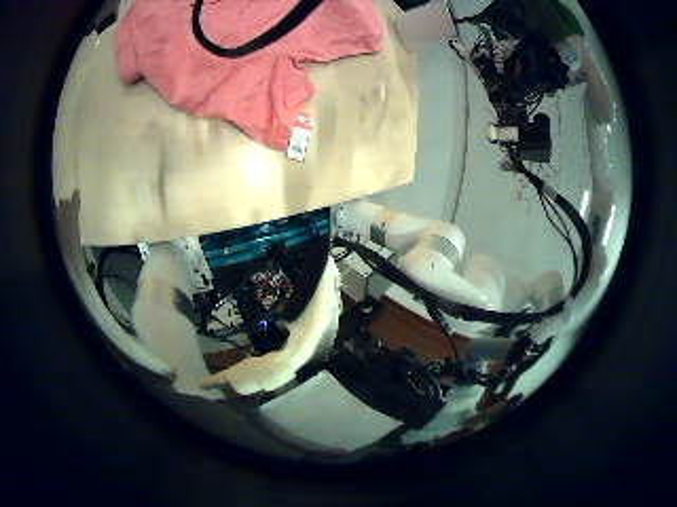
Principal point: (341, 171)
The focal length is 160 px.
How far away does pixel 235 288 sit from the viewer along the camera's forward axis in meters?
0.279

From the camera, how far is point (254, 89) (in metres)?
0.207

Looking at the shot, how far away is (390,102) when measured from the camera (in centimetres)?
47.1

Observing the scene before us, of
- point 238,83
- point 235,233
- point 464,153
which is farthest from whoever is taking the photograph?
point 464,153

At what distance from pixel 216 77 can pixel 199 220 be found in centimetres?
21.7

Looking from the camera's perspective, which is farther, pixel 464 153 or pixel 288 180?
pixel 464 153

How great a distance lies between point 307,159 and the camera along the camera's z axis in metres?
0.312

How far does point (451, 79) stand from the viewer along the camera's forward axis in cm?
80.3

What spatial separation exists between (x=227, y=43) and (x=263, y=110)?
12.7 cm

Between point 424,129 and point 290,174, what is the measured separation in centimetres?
101.4

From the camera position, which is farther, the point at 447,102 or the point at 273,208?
the point at 447,102

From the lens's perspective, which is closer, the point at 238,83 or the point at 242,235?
the point at 238,83

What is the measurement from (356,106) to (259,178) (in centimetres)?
27.6

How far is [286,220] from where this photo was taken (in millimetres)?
349

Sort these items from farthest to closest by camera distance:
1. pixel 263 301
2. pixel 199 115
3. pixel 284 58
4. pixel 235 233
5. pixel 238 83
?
pixel 263 301 > pixel 235 233 > pixel 284 58 > pixel 238 83 > pixel 199 115

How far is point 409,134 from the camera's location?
58.6 centimetres

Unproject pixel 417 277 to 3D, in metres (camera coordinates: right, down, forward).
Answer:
(0.120, 0.168, 0.206)

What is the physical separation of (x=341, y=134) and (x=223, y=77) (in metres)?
0.257

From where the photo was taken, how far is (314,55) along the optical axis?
0.256 m

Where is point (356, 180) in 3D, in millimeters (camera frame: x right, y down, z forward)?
(40, 25, 417)

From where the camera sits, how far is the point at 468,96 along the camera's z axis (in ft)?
2.461

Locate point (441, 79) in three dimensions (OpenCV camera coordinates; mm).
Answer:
(660, -608, 852)

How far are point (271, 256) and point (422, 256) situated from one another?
321mm
